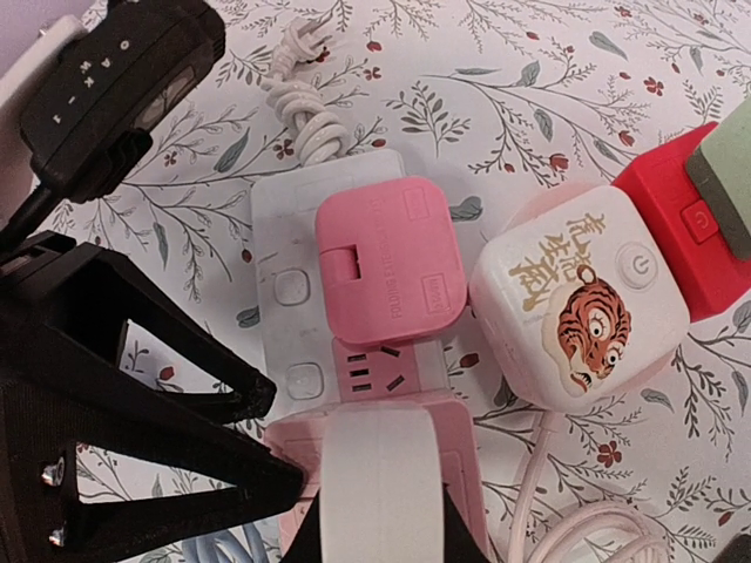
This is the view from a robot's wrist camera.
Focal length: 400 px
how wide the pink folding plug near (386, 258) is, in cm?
5.5 cm
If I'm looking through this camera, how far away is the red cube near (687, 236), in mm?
The depth is 98 mm.
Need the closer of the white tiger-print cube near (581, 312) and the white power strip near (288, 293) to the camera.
Going with the white tiger-print cube.
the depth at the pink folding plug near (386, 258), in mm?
Estimated at 155 mm.
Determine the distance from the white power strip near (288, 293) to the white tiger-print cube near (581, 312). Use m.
Roughly 0.122 m in a straight line.
